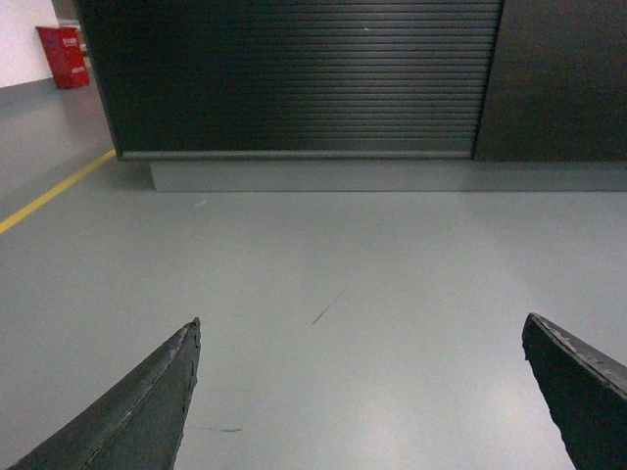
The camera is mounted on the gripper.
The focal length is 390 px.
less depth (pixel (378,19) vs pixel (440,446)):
pixel (440,446)
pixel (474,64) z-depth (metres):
1.31
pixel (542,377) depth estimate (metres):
0.09
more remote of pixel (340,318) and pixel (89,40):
pixel (89,40)
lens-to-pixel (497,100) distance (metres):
1.35
